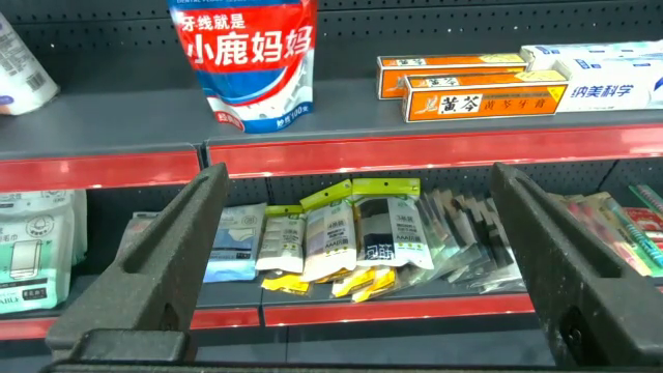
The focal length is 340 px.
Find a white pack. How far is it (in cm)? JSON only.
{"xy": [613, 83], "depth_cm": 41.4}
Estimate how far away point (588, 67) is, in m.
0.409
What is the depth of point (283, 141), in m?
0.392
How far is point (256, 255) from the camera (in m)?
0.743
